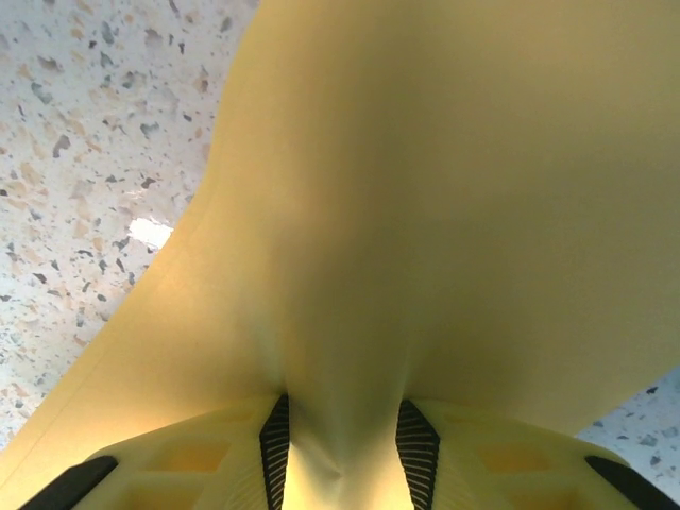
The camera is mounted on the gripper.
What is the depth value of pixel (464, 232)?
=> 7.5 cm
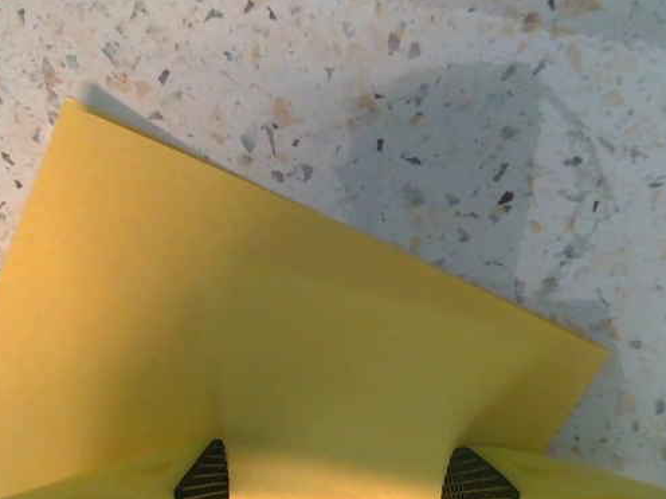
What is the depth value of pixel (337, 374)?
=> 8.8 cm
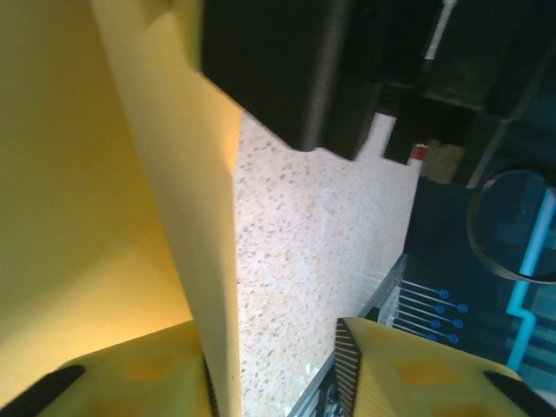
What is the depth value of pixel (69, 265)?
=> 10.2 cm
